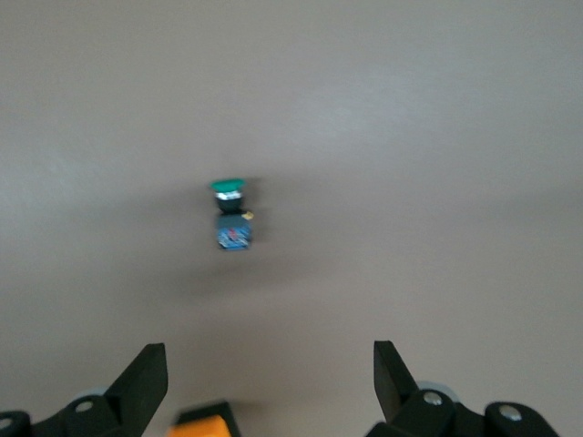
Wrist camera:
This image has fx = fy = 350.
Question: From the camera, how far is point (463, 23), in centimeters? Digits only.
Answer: 36.9

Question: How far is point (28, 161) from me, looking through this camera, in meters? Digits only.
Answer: 0.411

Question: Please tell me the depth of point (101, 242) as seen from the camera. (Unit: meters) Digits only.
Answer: 0.429

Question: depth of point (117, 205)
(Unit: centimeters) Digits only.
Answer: 41.9

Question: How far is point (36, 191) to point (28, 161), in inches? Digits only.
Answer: 1.4

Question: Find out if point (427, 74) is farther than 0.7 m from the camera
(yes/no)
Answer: no

